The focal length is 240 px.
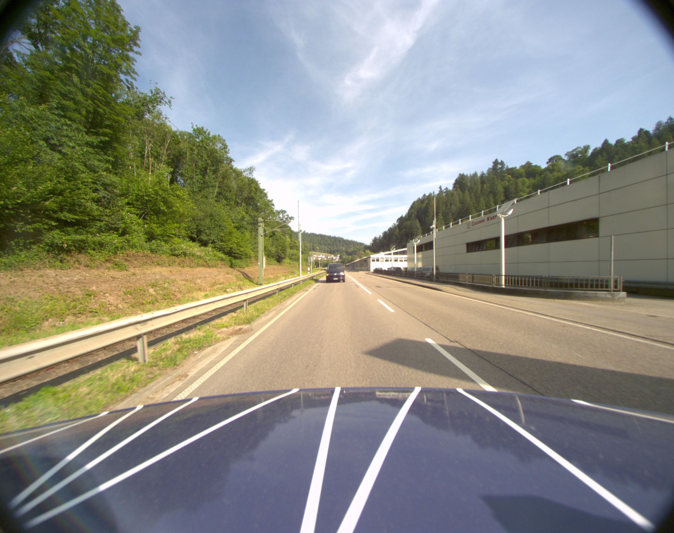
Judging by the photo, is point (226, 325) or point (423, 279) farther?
point (423, 279)

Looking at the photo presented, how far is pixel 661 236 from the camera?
1173 cm

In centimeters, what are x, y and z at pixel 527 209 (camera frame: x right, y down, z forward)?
(1571, -496, 1968)

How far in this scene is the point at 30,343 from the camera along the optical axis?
25.0 ft

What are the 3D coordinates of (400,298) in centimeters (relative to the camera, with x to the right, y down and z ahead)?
(305, 147, 1165)

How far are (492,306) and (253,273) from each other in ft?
96.4

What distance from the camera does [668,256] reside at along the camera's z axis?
11.5 meters

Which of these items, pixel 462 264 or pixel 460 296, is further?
pixel 462 264

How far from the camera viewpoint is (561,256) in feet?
55.1

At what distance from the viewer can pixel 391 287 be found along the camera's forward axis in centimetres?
1761

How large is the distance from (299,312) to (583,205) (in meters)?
19.4

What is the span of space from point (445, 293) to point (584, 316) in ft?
19.8

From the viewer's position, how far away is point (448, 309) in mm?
8648

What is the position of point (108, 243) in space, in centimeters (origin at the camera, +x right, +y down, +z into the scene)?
(-1471, -160, 1511)

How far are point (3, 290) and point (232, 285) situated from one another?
1351 centimetres

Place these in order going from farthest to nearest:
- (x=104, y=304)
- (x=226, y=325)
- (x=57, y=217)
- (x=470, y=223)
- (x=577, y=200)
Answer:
(x=470, y=223)
(x=577, y=200)
(x=57, y=217)
(x=104, y=304)
(x=226, y=325)

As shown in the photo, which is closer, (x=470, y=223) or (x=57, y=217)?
(x=57, y=217)

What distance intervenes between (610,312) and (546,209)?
45.1 feet

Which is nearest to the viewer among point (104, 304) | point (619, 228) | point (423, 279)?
point (104, 304)

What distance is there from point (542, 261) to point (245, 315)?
21.6 m

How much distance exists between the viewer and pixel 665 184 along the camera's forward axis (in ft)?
38.0

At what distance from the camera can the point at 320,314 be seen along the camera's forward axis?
334 inches

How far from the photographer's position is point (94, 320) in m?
10.3
